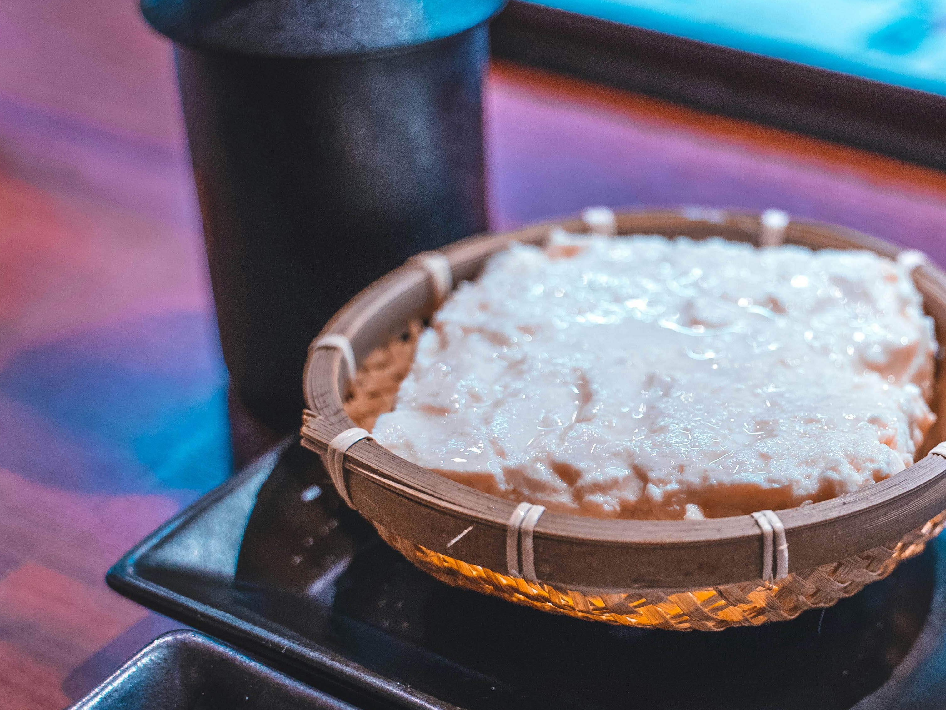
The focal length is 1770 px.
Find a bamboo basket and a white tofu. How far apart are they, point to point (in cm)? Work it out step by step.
Bamboo basket: at (640, 546), depth ≈ 33.4 cm
White tofu: at (672, 379), depth ≈ 37.7 cm
Offset in the image plane ≈ 3.4 cm
Depth offset = 37.7 − 33.4 = 4.3 cm
Distance = √(offset in the image plane² + depth offset²) = √(3.4² + 4.3²) = 5.5 cm
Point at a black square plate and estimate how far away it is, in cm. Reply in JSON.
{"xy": [695, 707], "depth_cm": 36.8}
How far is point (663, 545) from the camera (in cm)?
33.4
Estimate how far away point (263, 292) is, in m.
0.439
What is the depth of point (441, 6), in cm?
41.6
